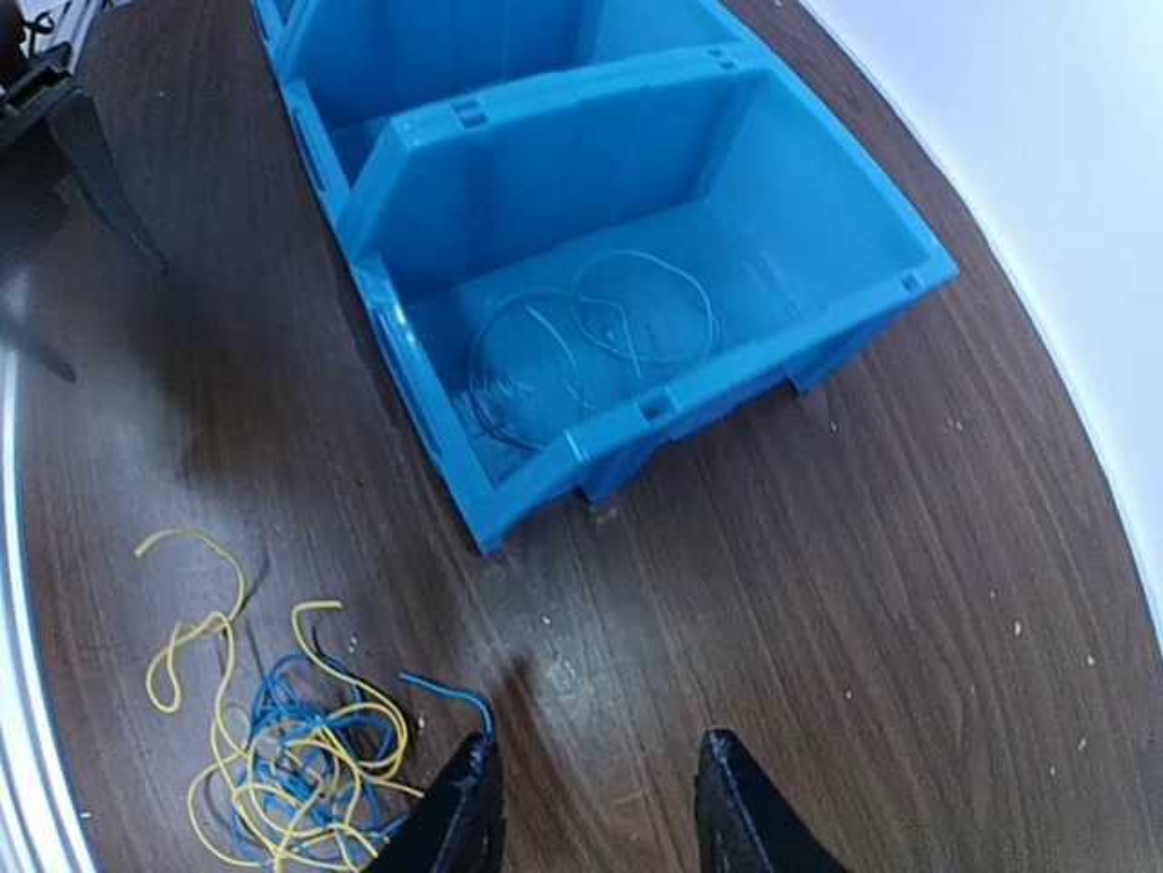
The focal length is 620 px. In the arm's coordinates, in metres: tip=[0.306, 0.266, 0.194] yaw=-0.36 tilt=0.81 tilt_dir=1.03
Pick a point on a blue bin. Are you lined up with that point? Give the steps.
Blue bin: at (600, 250)
Where the gripper would land, going straight down: (529, 703)
Error right in the picture ≈ 0.037 m
Error up in the picture ≈ 0.243 m
Picture right, in the arm's axes = (cos(yaw), sin(yaw)) = (cos(-0.36), sin(-0.36)) = (0.936, -0.352)
Picture up, in the arm's axes = (-sin(yaw), cos(yaw)) = (0.352, 0.936)
Move = error right × picture right + error up × picture up = 0.037 × (0.936, -0.352) + 0.243 × (0.352, 0.936) = (0.120, 0.214) m
Goal = tip + move = (0.306, 0.266) + (0.120, 0.214) = (0.426, 0.480) m
Length of the move = √(0.120² + 0.214²) = 0.245 m
Lined up (within 0.02 m)? 0.245 ≥ 0.02, so no
